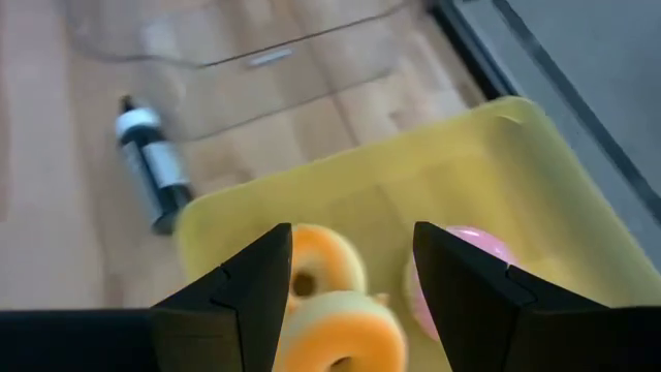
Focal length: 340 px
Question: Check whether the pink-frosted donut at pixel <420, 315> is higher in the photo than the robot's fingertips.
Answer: no

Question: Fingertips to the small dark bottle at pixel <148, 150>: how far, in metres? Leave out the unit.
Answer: 0.194

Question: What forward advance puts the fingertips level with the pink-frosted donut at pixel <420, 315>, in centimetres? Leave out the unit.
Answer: 9.2

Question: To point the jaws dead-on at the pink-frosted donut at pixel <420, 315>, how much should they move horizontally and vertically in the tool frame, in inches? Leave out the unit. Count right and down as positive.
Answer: 2.1, 4.5

